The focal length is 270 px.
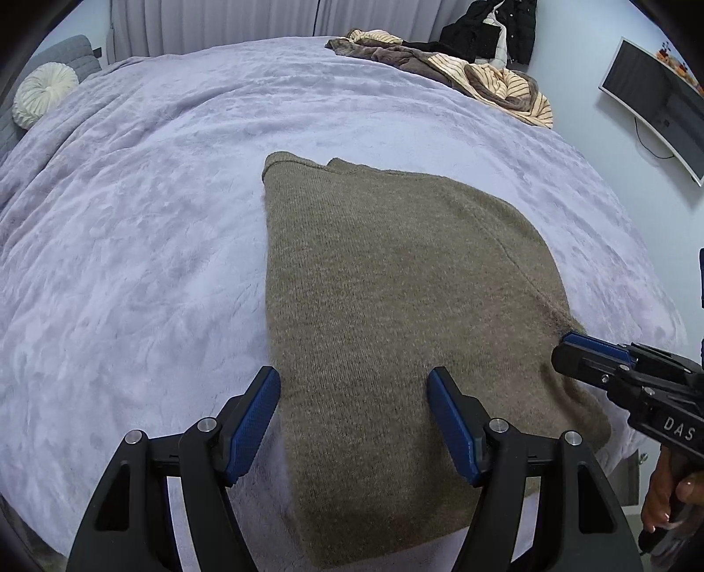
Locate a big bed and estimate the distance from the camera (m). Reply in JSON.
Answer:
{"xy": [132, 264], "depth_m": 0.177}

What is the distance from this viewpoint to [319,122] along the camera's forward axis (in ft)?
1.07

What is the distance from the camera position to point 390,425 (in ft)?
0.36

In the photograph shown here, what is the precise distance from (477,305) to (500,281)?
0.03 meters

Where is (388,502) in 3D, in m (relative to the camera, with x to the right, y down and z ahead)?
(0.015, 0.090, 0.096)

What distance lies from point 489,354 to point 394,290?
0.07 m

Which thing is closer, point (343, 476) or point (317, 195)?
point (343, 476)

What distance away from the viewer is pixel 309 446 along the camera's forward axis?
0.345 feet

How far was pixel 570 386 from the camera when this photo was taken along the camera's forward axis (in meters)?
0.13

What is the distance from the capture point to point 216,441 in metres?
0.07

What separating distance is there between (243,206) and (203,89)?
1.335ft

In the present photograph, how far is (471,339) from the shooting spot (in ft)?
0.45

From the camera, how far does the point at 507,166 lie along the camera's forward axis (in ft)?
1.17

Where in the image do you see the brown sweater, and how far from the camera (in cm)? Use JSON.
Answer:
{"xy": [396, 308], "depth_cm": 13.8}

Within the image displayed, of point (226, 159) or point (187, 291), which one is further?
point (226, 159)

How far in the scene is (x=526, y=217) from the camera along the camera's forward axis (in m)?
0.28

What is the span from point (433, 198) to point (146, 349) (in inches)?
9.79

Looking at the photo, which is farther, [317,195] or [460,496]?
[317,195]

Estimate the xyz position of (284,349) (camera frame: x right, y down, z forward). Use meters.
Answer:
(-0.033, 0.023, 0.125)
